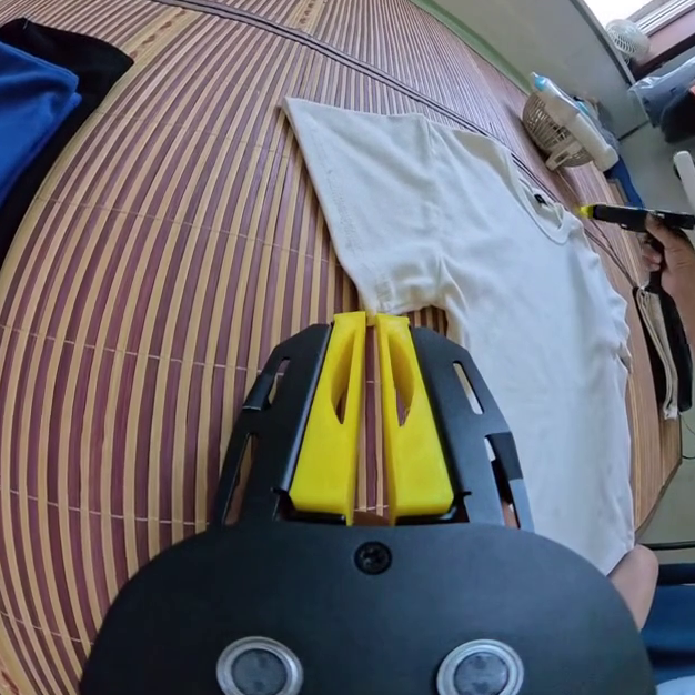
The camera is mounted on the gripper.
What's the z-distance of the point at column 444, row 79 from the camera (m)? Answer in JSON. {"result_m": 0.425}
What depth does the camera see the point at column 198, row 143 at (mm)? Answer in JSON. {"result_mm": 177}
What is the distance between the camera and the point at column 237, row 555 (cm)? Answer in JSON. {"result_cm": 4.8}
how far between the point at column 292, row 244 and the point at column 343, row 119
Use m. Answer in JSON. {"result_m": 0.155}
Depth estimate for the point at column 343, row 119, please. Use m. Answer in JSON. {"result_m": 0.244}
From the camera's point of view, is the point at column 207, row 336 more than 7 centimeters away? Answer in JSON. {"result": true}
